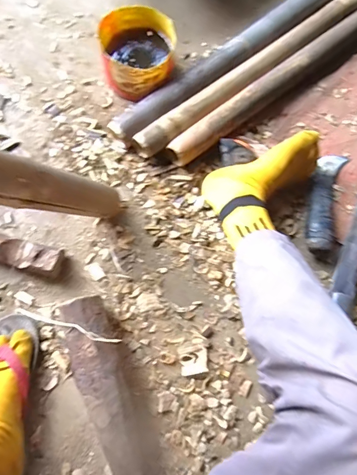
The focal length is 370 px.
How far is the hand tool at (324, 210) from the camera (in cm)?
66.1
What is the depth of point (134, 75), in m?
0.701
